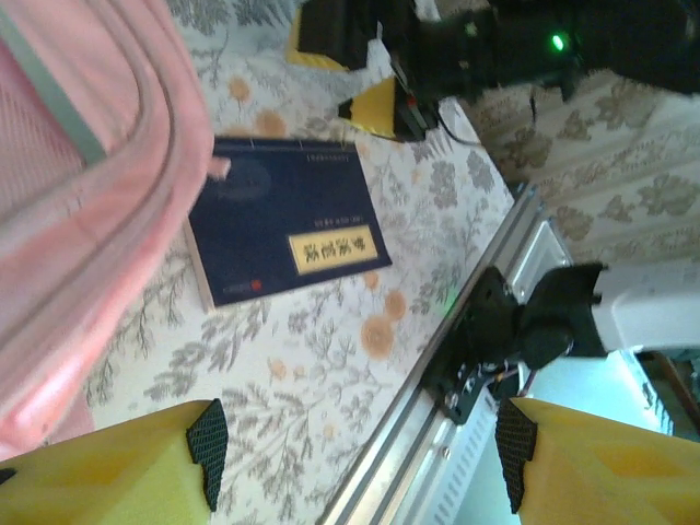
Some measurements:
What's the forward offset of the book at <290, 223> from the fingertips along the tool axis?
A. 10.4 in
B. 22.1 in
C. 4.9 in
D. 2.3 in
A. 10.4 in
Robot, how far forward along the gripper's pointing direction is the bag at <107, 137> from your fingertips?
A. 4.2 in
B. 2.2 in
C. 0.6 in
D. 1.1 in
A. 4.2 in
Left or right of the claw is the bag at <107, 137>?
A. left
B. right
A. left
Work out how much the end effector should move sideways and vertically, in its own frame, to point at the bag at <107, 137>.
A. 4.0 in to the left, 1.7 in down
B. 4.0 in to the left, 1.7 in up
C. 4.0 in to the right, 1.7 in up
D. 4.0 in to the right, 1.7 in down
B. 4.0 in to the left, 1.7 in up
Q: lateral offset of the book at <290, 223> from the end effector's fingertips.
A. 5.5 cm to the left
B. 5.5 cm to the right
A. 5.5 cm to the left
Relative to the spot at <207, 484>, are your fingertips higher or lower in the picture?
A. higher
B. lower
A. higher
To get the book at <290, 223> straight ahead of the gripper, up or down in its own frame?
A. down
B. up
A. down
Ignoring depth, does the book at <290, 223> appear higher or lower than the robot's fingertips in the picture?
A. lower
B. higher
B. higher
